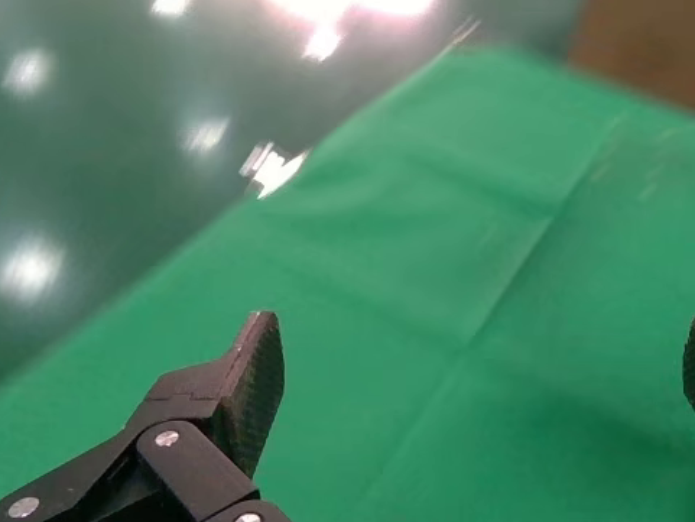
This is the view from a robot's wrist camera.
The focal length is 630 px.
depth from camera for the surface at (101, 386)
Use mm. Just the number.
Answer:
579
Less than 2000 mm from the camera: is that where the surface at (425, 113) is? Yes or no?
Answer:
yes
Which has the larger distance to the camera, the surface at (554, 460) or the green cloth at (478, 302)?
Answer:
green cloth at (478, 302)
